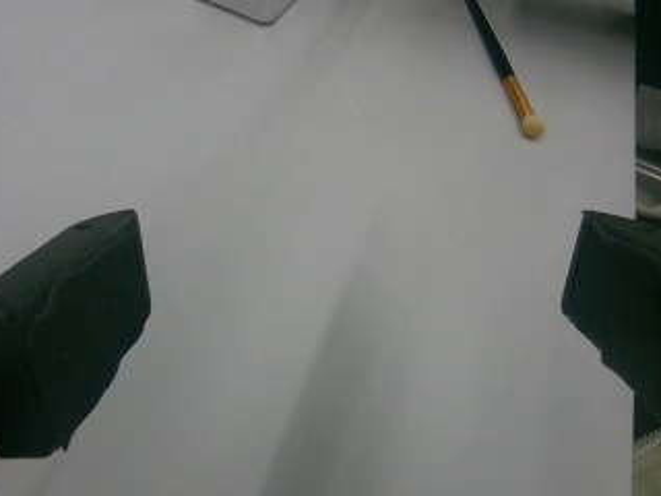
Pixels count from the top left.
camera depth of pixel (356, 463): 15.9 centimetres.
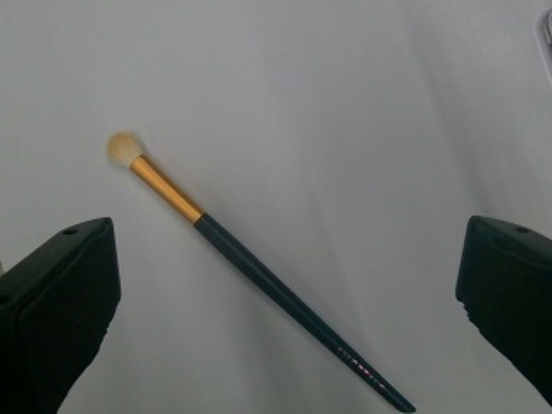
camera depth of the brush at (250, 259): 14.4 centimetres.
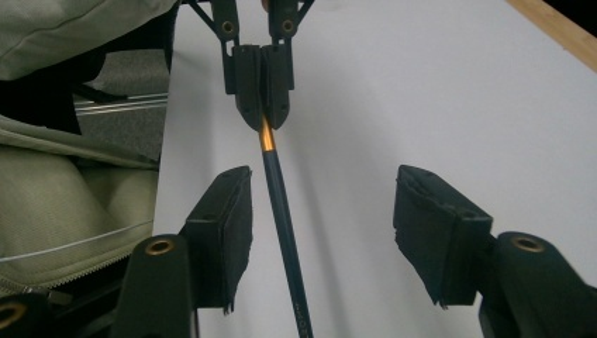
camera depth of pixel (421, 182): 8.5 centimetres.
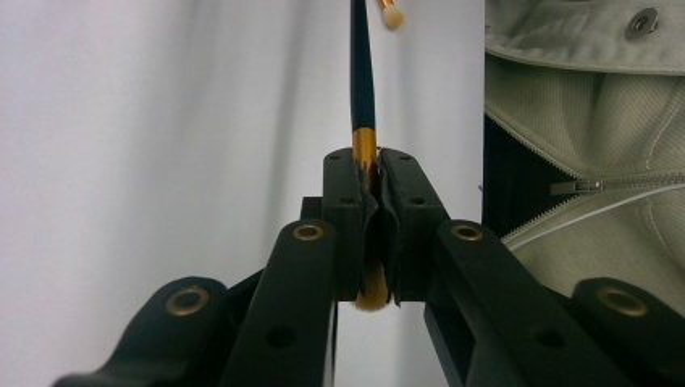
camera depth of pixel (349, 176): 9.4 centimetres.
